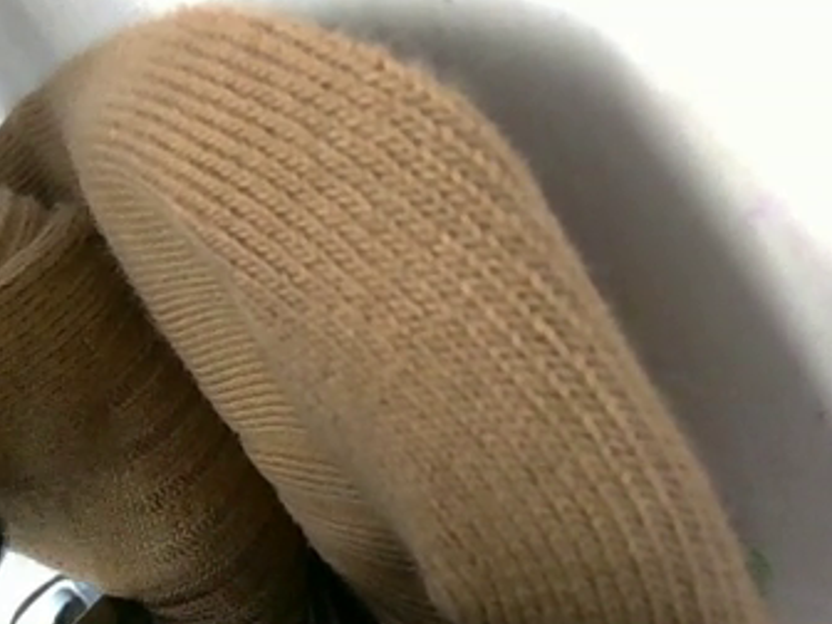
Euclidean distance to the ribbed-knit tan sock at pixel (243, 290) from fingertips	78 mm
